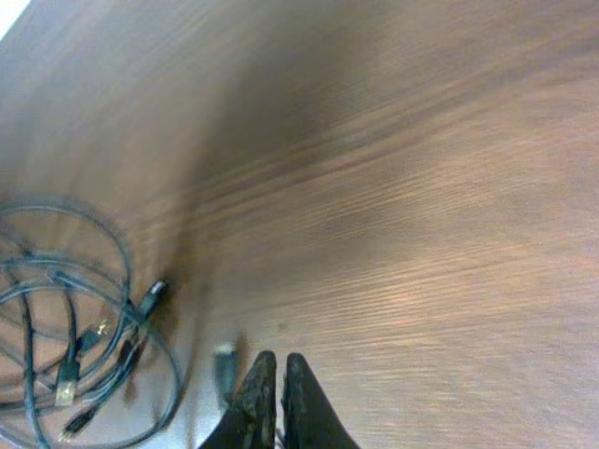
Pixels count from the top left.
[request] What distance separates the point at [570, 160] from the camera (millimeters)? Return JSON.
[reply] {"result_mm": 185}
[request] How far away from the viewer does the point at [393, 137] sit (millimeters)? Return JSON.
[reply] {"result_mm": 233}
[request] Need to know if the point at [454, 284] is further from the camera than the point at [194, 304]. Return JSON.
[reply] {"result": false}
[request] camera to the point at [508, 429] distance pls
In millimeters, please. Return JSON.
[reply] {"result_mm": 189}
